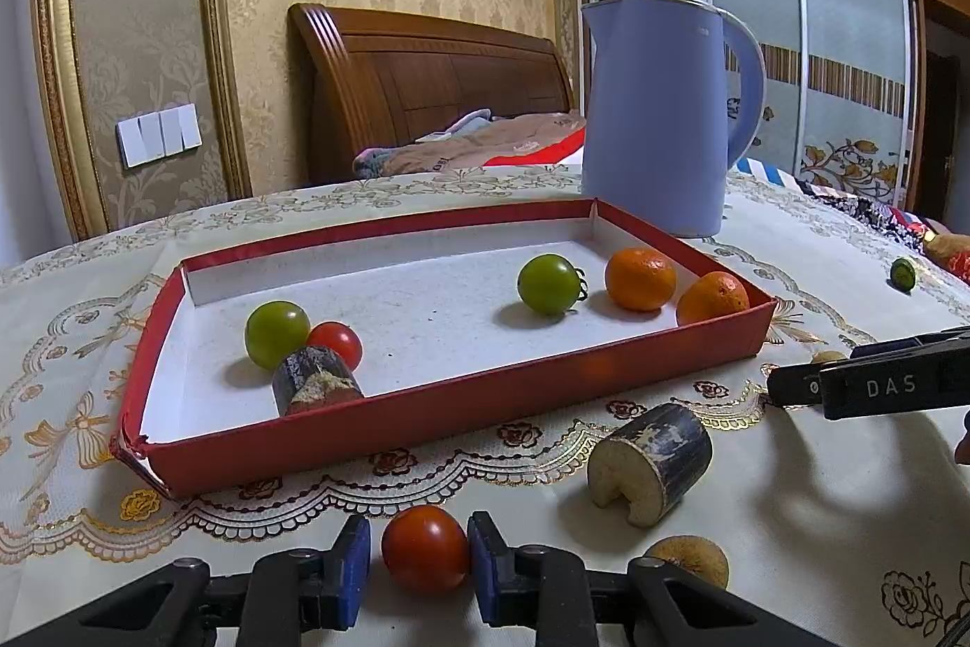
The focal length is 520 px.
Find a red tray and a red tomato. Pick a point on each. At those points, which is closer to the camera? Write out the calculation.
Red tray: pixel (458, 420), depth ~ 20.8 cm
Red tomato: pixel (425, 550), depth ~ 13.5 cm
Depths: 13.5 < 20.8
Closer to the camera: red tomato
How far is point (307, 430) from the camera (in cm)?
18.5
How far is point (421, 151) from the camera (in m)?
1.135
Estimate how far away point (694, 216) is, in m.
0.416
